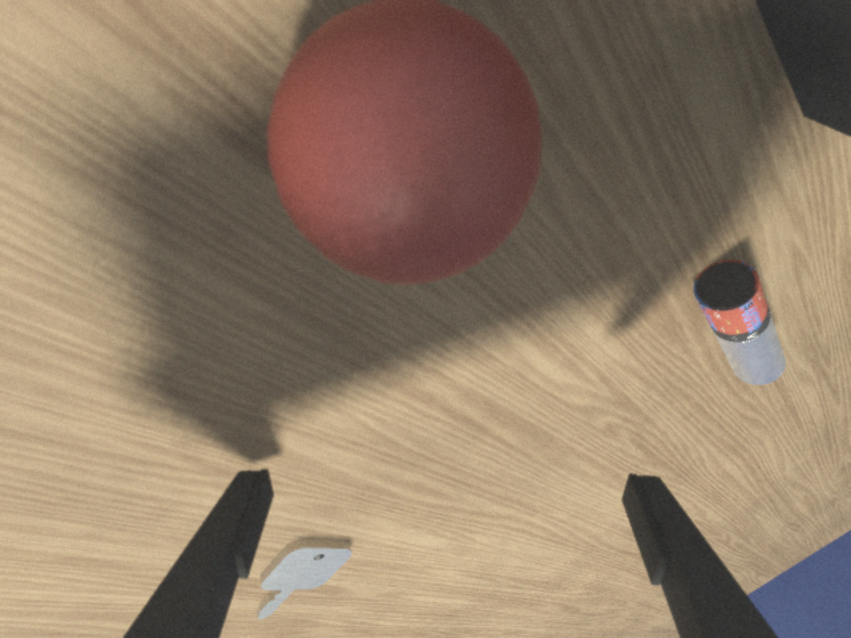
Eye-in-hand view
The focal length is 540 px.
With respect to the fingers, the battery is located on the right.
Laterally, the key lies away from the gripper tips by 5.2 cm to the left.
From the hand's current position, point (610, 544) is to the right.
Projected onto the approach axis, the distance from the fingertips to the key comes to 1.7 cm.
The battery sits 16.9 cm from the camera.
